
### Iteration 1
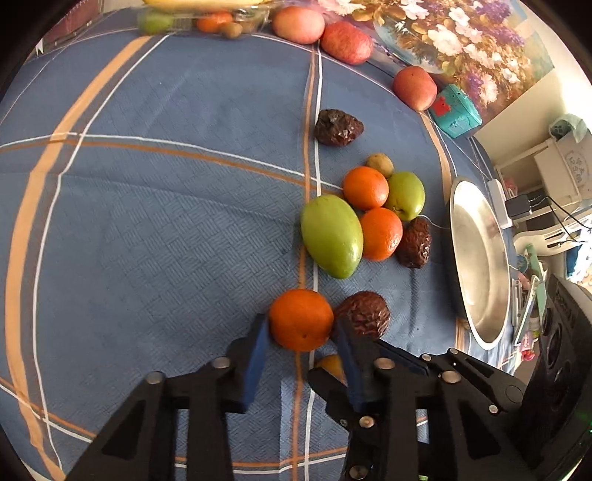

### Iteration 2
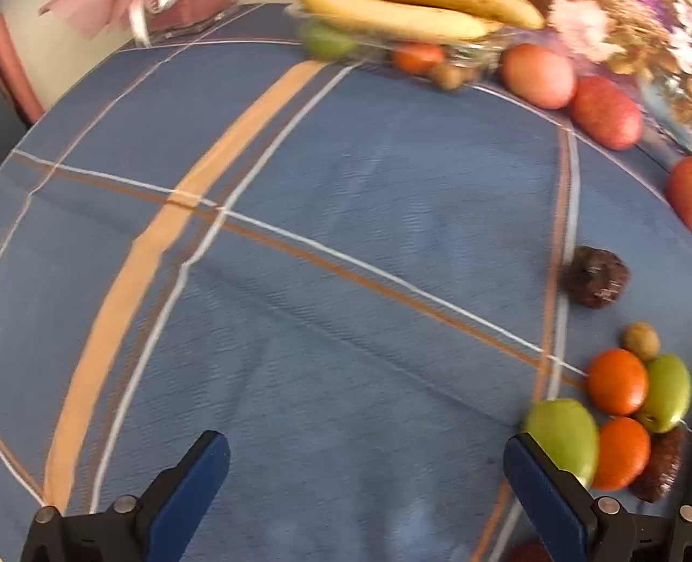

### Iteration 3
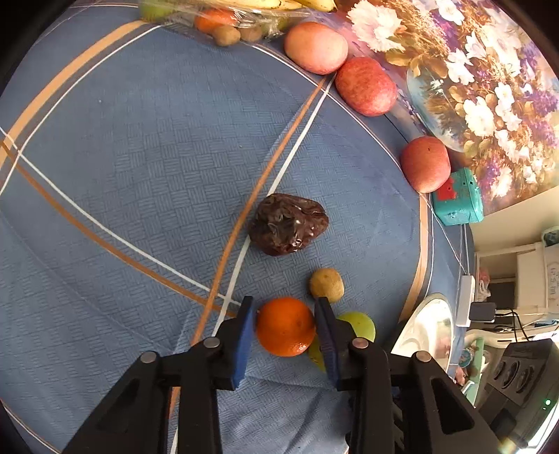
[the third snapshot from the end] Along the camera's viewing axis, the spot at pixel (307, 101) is 18.2 centimeters out.
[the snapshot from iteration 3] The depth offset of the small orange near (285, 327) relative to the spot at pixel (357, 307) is -6.1 centimeters.
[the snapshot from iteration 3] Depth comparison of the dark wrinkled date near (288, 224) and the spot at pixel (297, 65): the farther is the spot at pixel (297, 65).
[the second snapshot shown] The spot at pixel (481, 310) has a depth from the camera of 15.7 centimeters.
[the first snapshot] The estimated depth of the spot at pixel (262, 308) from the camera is 13.2 centimeters.
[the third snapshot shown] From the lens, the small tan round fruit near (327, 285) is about 13.7 centimeters away.
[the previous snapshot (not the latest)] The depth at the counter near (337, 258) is 16.7 centimeters.
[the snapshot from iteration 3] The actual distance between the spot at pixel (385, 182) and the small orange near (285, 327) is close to 18.8 centimeters.
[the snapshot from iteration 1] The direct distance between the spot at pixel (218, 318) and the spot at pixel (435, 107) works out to 48.5 centimeters.
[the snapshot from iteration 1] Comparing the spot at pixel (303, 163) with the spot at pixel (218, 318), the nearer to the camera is the spot at pixel (218, 318).
